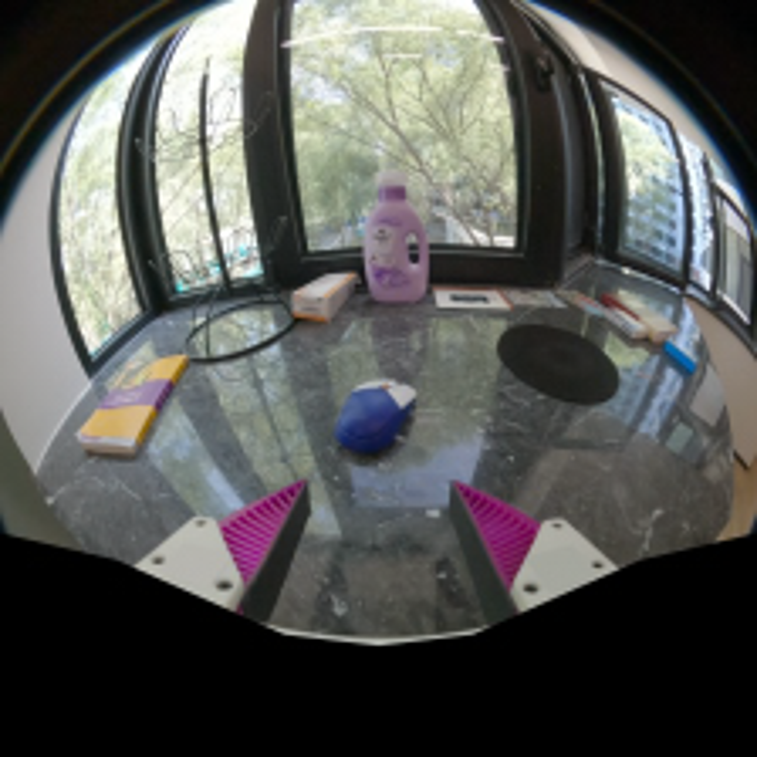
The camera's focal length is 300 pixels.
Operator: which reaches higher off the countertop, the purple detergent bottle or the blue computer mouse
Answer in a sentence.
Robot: The purple detergent bottle is taller.
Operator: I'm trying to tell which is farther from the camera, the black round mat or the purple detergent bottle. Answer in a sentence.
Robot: The purple detergent bottle is farther.
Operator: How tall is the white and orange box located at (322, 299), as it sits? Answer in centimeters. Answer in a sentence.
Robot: Its top is 5.7 centimetres up.
